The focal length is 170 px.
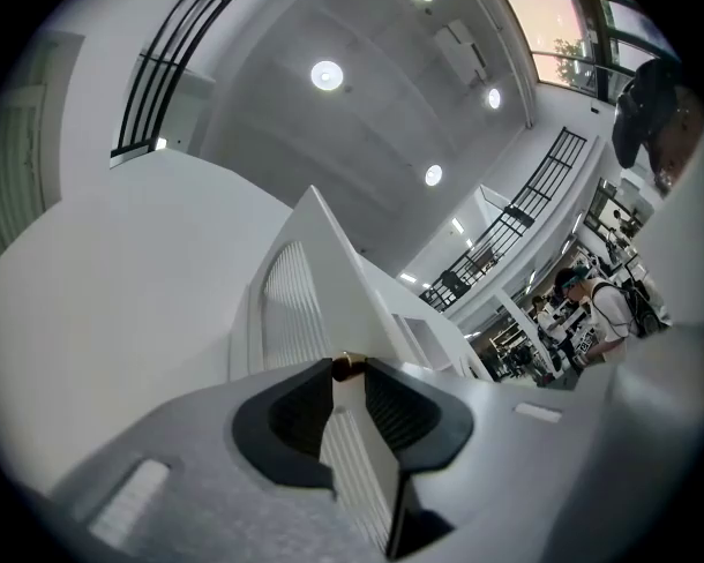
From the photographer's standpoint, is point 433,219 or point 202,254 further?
point 433,219

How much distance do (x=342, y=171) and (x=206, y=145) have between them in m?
3.06

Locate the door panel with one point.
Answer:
(309, 283)

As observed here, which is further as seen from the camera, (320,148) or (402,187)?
(402,187)

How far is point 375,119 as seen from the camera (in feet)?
10.40

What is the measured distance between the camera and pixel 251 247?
0.88 m

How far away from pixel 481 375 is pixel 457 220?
5.27 meters

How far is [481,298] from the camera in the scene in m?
3.85

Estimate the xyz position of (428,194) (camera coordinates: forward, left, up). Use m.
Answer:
(4.810, -2.393, 2.694)

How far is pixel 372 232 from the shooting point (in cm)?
551.0

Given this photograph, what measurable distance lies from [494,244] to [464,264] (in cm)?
104.0

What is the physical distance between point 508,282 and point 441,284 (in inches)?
79.19

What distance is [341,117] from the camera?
118.93 inches

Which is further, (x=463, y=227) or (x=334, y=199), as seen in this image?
(x=463, y=227)

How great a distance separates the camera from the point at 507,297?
11.067 feet

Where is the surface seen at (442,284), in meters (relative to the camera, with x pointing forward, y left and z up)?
(5.129, -2.843, -0.103)

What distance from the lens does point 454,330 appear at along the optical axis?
7.391ft

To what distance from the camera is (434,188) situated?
467.0 cm
